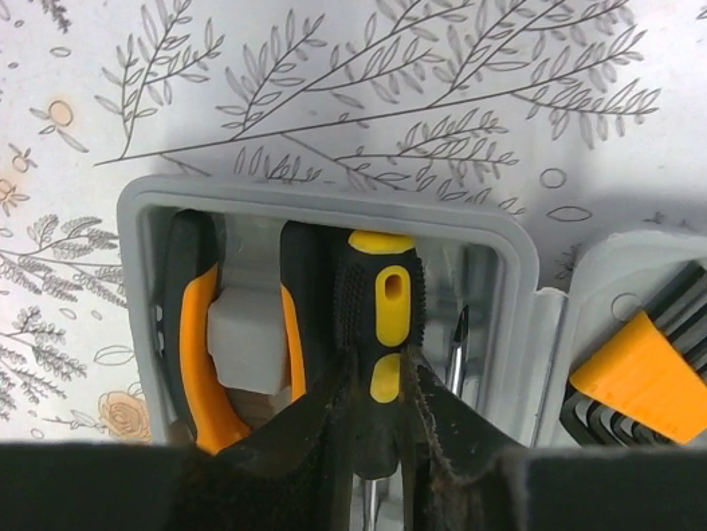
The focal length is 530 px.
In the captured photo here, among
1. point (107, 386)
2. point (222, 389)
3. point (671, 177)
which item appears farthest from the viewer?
point (107, 386)

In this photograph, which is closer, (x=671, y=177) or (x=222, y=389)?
(x=671, y=177)

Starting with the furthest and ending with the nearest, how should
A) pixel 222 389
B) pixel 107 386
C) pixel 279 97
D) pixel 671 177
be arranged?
pixel 107 386 > pixel 222 389 > pixel 279 97 > pixel 671 177

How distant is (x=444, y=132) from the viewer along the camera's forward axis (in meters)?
0.15

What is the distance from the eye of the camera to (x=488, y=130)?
0.14 m

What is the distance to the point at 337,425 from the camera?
0.09 m

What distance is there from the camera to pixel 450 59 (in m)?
0.14

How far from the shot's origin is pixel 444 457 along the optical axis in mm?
70

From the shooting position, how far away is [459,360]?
162mm

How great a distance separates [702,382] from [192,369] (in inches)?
5.93

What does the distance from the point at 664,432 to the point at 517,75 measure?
4.26 inches

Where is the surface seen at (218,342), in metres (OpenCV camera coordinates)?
(-0.043, 0.025, 0.168)

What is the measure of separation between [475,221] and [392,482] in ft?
0.33

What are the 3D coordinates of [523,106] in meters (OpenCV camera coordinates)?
(0.045, -0.042, 0.138)

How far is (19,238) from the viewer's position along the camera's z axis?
20.2 cm

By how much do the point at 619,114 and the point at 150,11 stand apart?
13.3 cm

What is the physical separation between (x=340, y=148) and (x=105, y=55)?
78 mm

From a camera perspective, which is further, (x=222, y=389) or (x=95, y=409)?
(x=95, y=409)

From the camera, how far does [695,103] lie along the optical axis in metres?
0.13

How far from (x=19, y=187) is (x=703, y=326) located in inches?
8.86

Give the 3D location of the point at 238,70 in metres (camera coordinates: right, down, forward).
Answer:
(-0.033, -0.056, 0.156)

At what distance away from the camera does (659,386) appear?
139mm

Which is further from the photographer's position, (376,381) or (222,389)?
(222,389)
